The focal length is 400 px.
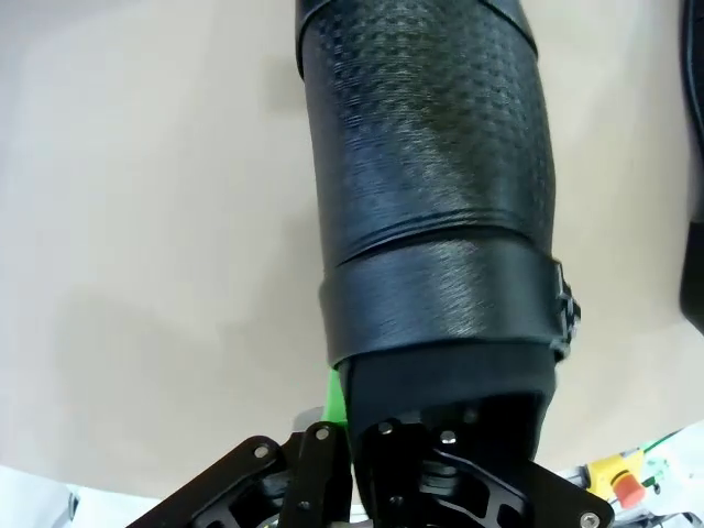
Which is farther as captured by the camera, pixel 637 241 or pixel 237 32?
pixel 637 241

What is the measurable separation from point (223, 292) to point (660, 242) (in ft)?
0.776

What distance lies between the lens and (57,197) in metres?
0.156

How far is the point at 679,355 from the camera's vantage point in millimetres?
214

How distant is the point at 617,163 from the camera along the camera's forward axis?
0.533 ft

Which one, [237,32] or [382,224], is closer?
[382,224]

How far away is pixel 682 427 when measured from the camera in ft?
0.816

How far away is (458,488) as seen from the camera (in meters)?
0.087

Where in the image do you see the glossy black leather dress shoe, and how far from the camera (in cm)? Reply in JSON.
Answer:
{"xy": [429, 220], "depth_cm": 8.9}

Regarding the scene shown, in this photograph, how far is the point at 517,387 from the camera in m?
0.083

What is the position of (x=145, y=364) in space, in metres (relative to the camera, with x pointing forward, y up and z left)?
(0.193, -0.051, 0.114)

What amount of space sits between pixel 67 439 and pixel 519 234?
30.7 cm

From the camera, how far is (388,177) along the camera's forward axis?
3.64 inches

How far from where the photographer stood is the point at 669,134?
0.156 meters

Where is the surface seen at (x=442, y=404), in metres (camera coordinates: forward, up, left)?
(0.086, -0.030, -0.020)

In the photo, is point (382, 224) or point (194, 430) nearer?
point (382, 224)

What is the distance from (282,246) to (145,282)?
0.071 m

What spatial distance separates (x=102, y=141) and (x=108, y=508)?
1.440ft

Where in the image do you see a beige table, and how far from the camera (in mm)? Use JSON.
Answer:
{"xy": [143, 220], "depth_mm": 164}
